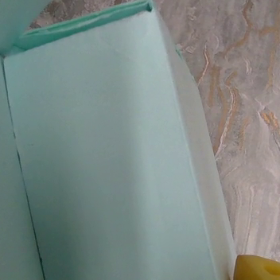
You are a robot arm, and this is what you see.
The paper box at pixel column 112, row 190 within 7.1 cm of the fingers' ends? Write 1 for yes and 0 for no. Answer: 1
